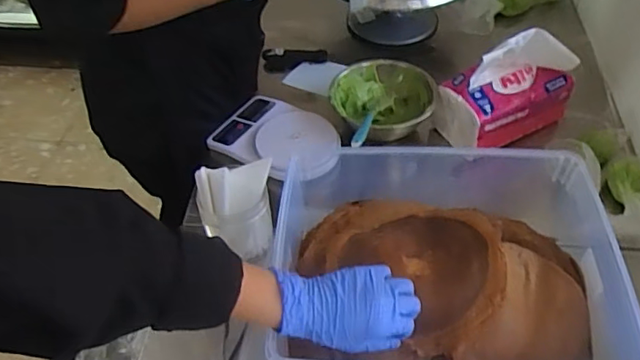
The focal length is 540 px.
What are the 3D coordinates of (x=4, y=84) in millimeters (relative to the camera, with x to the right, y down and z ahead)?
(-1269, -385, 2176)

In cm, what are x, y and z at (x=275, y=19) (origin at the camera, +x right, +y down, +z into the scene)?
(-9.1, -33.0, 110.8)

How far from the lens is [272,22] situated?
111.0 centimetres

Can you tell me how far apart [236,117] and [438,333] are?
494mm

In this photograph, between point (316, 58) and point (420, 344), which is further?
point (316, 58)

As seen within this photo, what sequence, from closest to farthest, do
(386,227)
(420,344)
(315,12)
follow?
(420,344) < (386,227) < (315,12)

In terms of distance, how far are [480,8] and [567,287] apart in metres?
0.641

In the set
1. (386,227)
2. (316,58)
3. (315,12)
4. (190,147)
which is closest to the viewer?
(386,227)

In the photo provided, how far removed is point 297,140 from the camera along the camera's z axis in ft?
2.704

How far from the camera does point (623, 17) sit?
969 millimetres

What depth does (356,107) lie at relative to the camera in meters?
0.878

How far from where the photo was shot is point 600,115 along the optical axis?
0.866m

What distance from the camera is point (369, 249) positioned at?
1.983 ft

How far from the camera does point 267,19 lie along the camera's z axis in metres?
1.111

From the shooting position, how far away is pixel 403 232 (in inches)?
24.33

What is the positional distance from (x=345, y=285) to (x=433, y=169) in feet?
1.254

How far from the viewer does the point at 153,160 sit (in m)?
0.849

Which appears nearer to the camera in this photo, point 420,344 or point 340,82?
point 420,344

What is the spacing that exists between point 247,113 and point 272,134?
8.8cm

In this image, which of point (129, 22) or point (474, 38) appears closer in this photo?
point (129, 22)

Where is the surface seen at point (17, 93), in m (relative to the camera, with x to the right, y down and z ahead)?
(-1.213, -0.348, 2.165)

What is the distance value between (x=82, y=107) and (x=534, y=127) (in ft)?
5.658

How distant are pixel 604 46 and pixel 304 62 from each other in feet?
1.798
